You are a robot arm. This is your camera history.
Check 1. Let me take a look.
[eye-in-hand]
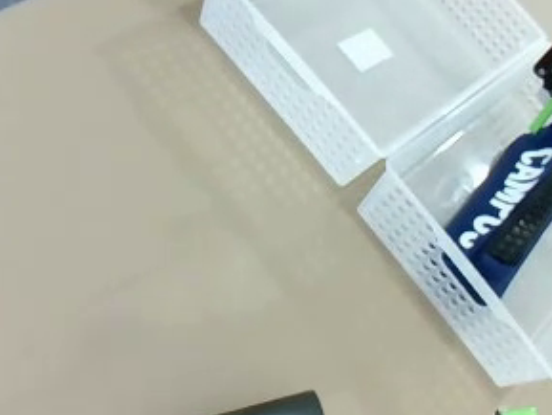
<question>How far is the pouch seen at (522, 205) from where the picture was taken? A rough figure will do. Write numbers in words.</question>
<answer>fifty-two centimetres</answer>
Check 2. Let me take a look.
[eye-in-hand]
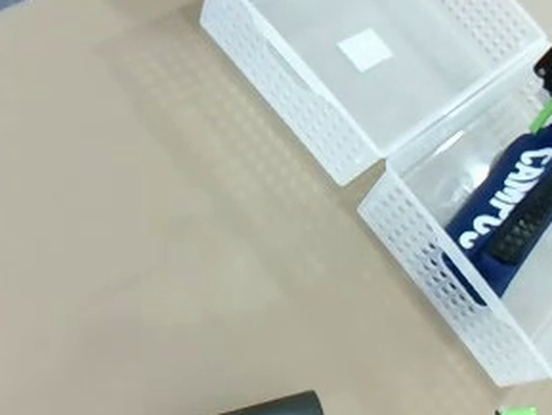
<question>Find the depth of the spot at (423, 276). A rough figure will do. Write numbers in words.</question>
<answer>fifty-five centimetres</answer>
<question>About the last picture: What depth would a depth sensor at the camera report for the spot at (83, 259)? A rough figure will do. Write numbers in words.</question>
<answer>forty-seven centimetres</answer>
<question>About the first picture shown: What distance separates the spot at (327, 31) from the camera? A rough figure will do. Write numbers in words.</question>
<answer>sixty-five centimetres</answer>
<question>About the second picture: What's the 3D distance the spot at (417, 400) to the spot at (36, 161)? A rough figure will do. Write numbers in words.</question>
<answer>thirty-four centimetres</answer>
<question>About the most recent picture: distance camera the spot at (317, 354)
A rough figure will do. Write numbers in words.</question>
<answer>fifty centimetres</answer>
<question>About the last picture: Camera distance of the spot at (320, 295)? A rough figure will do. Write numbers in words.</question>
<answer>fifty-two centimetres</answer>
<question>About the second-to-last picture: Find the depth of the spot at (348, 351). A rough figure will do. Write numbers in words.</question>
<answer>fifty-one centimetres</answer>
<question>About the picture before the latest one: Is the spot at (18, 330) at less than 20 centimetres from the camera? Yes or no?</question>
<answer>no</answer>
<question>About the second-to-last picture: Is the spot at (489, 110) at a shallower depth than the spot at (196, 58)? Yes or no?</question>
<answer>no</answer>
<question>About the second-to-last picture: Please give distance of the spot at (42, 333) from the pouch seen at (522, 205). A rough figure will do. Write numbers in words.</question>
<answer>thirty-seven centimetres</answer>
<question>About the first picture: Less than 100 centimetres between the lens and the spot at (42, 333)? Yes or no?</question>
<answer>yes</answer>
